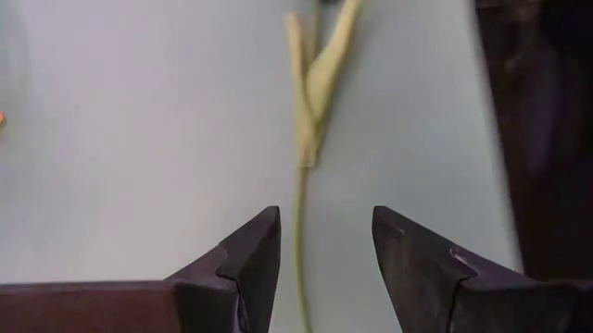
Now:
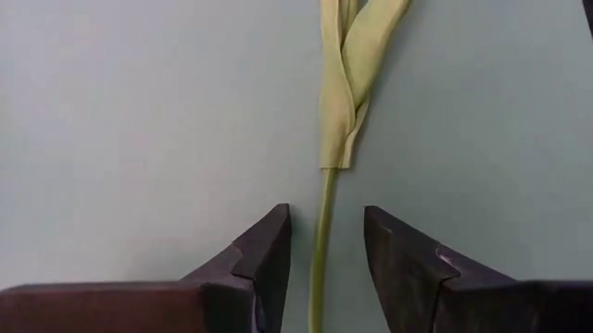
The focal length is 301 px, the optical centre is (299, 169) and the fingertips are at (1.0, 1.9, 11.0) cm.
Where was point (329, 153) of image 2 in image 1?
[300, 157]
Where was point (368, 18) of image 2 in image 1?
[319, 67]
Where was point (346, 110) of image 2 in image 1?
[309, 129]
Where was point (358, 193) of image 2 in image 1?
[325, 186]
